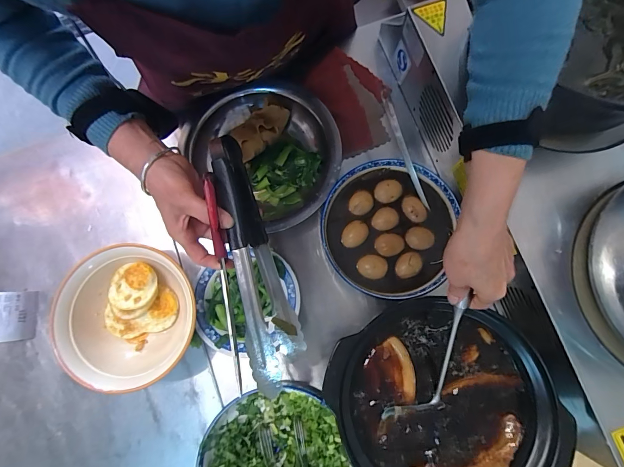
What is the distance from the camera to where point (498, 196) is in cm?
30.3

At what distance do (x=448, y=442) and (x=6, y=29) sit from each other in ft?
2.336

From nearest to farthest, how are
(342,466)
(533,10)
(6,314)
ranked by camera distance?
(533,10)
(342,466)
(6,314)

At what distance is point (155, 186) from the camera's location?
0.355m

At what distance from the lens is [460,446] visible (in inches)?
18.37

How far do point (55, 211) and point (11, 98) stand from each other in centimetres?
134.3

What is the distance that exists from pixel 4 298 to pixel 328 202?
0.540 metres

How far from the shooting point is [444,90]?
1.587 ft

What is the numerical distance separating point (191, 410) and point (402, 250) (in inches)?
16.96

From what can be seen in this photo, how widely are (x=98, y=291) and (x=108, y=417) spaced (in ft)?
0.681

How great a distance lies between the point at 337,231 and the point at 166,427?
1.385 feet

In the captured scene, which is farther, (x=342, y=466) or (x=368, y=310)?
(x=368, y=310)

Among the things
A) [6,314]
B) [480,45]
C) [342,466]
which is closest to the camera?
[480,45]

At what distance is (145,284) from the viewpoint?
0.508 m

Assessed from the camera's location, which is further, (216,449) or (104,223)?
(104,223)

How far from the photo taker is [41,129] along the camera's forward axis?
4.795 feet

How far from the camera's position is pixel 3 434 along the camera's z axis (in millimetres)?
526

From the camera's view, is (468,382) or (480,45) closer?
(480,45)

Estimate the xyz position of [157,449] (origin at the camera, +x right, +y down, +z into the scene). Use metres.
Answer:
(-0.249, 0.349, 0.530)

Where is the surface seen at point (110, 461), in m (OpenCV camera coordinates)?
(-0.324, 0.367, 0.528)

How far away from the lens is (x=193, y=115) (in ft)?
1.822

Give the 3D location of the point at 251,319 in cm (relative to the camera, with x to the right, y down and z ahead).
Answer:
(-6.6, 9.4, 36.2)

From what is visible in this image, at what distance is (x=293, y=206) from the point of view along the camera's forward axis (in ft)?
1.884
